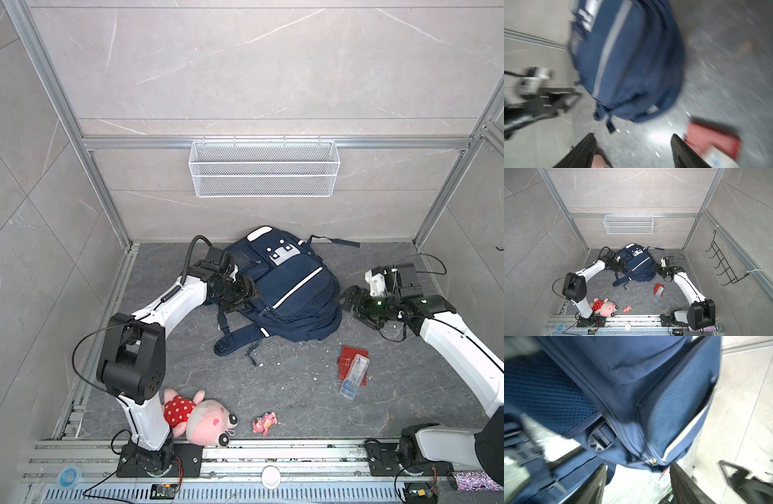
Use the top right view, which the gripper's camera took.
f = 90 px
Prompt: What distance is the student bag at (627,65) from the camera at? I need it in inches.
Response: 7.2 in, roughly.

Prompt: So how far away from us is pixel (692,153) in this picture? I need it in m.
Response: Maybe 0.066 m.

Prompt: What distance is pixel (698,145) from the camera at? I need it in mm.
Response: 194 mm from the camera.

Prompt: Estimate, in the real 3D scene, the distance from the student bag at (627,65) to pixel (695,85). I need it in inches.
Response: Roughly 6.0 in in a straight line.

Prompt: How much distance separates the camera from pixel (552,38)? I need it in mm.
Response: Looks like 644 mm.

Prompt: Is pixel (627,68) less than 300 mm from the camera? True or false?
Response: True.

